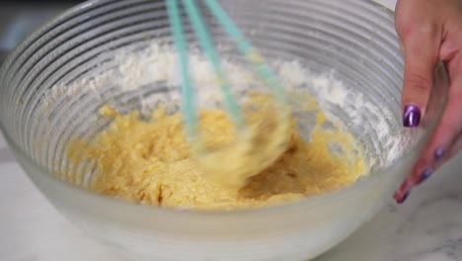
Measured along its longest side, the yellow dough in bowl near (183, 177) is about 17.0 cm.
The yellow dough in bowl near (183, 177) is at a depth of 49.5 cm.
